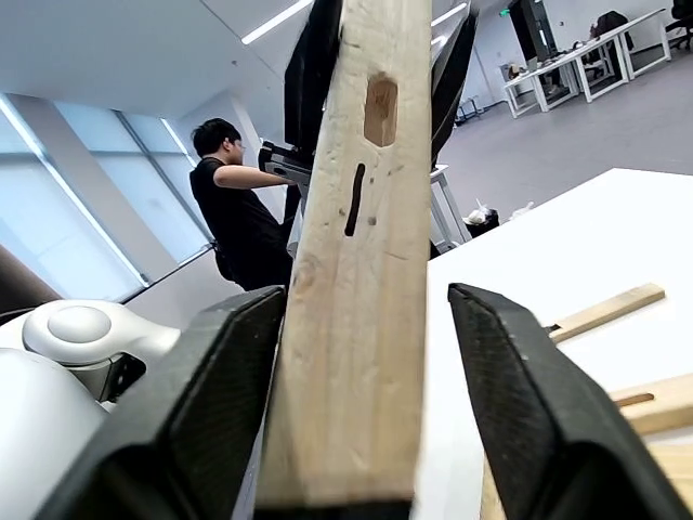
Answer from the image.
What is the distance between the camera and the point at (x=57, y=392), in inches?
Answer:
Roughly 8.2 inches.
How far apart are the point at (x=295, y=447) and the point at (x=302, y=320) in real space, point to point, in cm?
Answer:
Around 2.9 centimeters.
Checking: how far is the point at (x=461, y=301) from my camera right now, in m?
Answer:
The depth is 0.090 meters.
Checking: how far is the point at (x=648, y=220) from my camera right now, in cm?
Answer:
Approximately 50.9 centimeters.
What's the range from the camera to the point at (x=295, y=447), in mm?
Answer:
Estimated at 73 millimeters.
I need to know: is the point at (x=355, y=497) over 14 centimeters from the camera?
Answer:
nope
